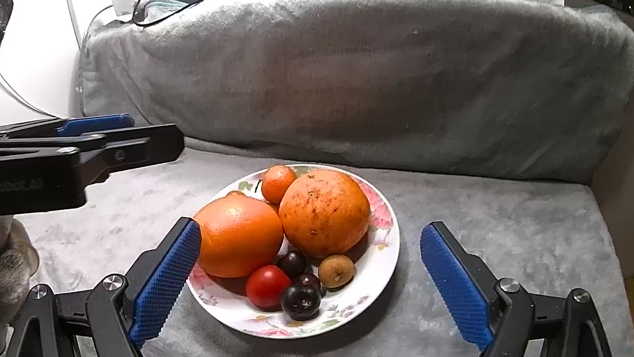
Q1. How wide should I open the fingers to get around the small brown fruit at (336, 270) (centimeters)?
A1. It measures about 2.8 centimeters.

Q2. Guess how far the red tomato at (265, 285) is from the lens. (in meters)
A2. Estimated at 0.187 meters.

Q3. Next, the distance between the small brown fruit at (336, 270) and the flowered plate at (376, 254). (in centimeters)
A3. Roughly 3.4 centimeters in a straight line.

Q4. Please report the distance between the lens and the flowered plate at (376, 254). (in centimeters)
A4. 21.1 centimeters from the camera.

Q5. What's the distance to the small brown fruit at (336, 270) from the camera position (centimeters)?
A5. It's 20.1 centimeters away.

